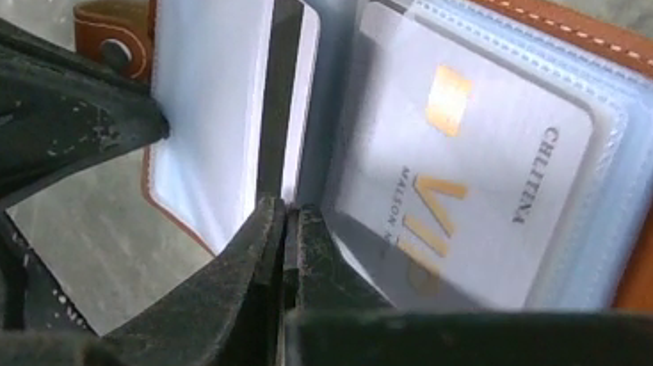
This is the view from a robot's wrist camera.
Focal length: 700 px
The along-axis distance from the fingertips to the white striped card seen at (244, 57) works out to 32 mm.
The side of the gripper that the white striped card seen at (244, 57) is on is the left.
